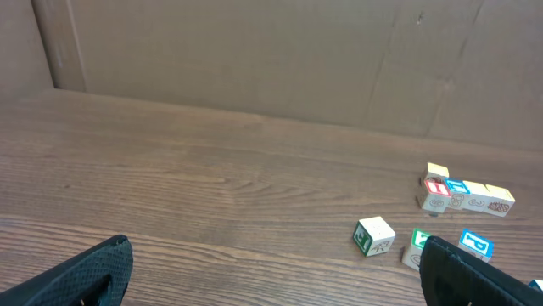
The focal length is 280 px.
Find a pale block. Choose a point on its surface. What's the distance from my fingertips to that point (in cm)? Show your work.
Where the fingertips would meet: at (269, 251), depth: about 9.5 cm
Pale block: at (501, 205), depth: about 38.6 cm
Forward = object depth - fingertip depth = 38.6 - 9.5 = 29.1 cm
Right of the fingertips: about 32.5 cm
Down from the fingertips: about 3.9 cm
Straight-line distance = sqrt(forward^2 + right^2 + down^2) = sqrt(29.1^2 + 32.5^2 + 3.9^2) = 43.8 cm
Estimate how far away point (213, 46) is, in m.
0.559
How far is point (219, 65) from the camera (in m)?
0.578
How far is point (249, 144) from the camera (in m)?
0.499
